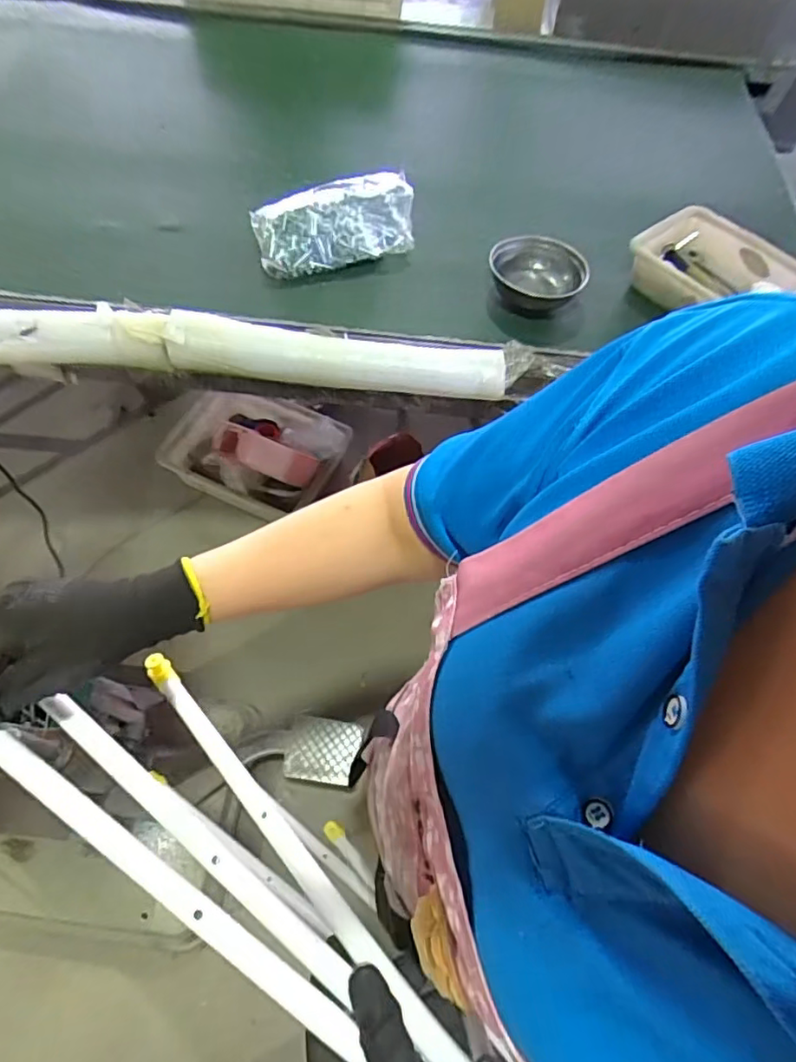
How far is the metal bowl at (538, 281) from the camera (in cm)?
90.3
